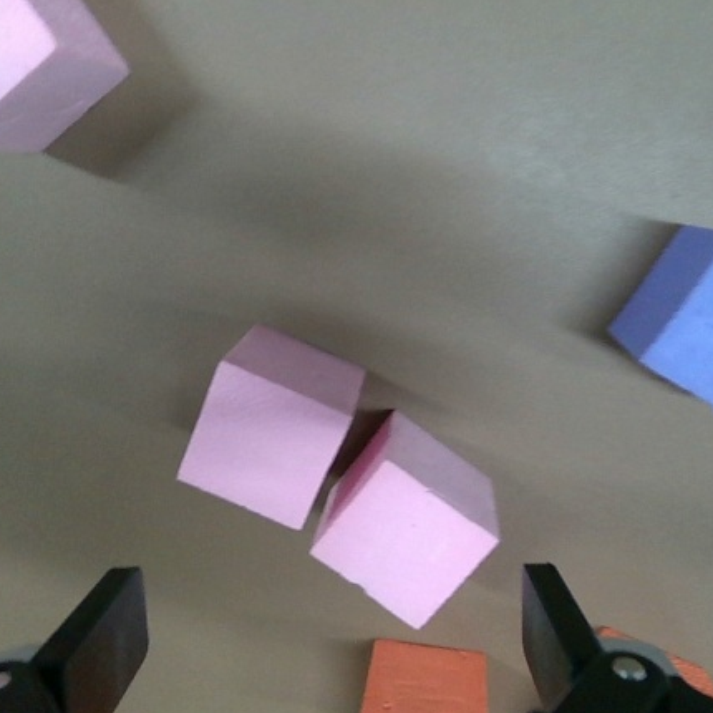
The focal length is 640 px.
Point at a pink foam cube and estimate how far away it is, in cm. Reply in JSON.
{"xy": [282, 397], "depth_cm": 26.4}
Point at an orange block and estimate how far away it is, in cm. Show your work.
Pixel: (423, 687)
Edges: (367, 688), (486, 688)
Apparent span = 486 − 367 = 119 px
Actual span ≈ 6.3 cm
Distance from the camera = focal length × actual span ÷ apparent span = 640 × 6.3 ÷ 119 = 33.9 cm
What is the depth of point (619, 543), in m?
0.330
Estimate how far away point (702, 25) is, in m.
0.269
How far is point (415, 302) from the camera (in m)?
0.312
